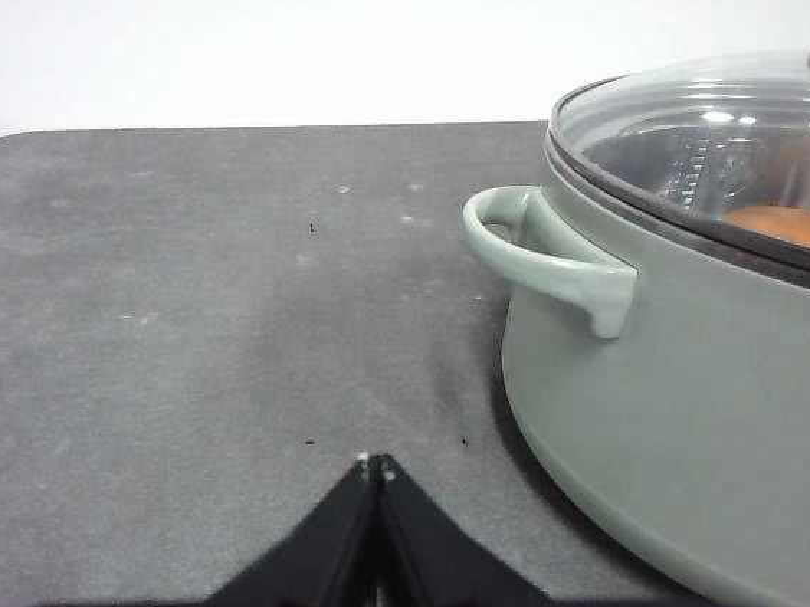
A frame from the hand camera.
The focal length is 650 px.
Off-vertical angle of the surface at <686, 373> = 0°
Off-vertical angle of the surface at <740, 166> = 24°
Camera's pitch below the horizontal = 31°
